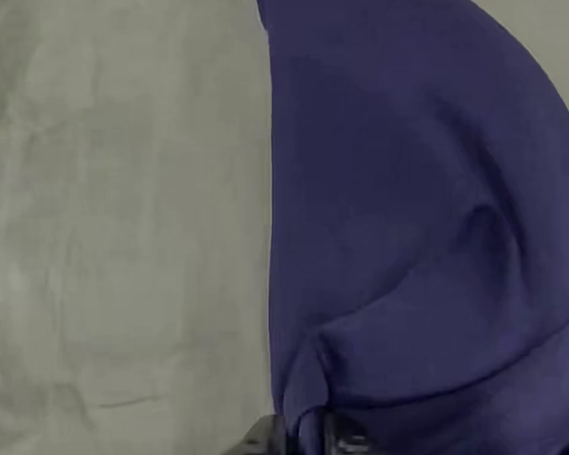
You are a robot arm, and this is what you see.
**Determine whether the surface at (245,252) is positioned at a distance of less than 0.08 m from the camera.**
nope

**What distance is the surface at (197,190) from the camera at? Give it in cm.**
around 14.4 cm

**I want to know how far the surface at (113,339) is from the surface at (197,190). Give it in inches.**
around 2.5 in

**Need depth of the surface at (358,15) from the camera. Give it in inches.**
around 6.0 in

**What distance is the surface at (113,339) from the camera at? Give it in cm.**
around 11.8 cm

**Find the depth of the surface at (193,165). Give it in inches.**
around 5.9 in

